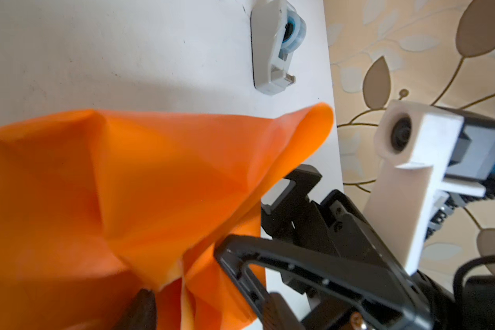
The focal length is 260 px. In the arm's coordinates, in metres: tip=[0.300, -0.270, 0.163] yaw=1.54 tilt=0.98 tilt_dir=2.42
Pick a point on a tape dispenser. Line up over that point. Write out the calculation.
Tape dispenser: pixel (272, 45)
Spot straight below the gripper: (73, 265)
Offset right in the image ≈ 0.214 m
Offset up in the image ≈ 0.255 m
Image right, in the arm's axes = (cos(yaw), sin(yaw)) = (cos(1.54), sin(1.54)) = (0.031, 1.000)
Image up, in the arm's axes = (-sin(yaw), cos(yaw)) = (-1.000, 0.031)
Move = offset right · image right + offset up · image up = 0.214 · (0.031, 1.000) + 0.255 · (-1.000, 0.031) = (-0.248, 0.222) m
Target = tip + move = (0.300, -0.270) + (-0.248, 0.222) = (0.052, -0.048) m
Distance to move = √((-0.248)² + 0.222²) = 0.333 m
Lined up before the move (within 0.02 m)? 0.333 ≥ 0.02, so no
